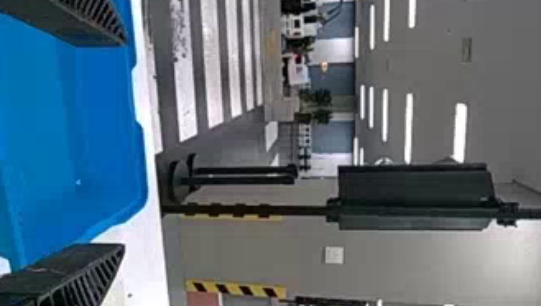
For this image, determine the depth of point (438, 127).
499cm
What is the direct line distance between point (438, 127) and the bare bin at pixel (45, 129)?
526cm
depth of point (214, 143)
367cm
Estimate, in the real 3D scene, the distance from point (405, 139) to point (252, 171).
444cm
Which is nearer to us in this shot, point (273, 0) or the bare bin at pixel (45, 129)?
the bare bin at pixel (45, 129)
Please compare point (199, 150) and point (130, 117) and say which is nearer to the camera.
point (130, 117)
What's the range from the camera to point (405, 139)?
647cm
